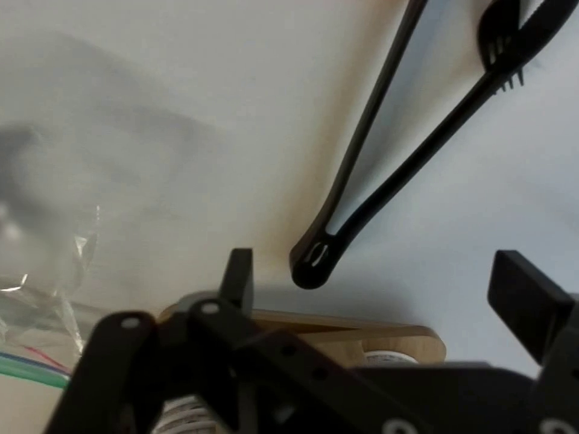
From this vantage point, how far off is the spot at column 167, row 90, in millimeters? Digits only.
241
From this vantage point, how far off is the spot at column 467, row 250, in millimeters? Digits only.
320
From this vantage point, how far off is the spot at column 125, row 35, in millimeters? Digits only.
226
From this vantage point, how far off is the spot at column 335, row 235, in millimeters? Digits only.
277
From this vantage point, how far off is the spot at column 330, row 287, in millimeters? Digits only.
318
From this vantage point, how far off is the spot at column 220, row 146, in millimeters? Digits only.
260
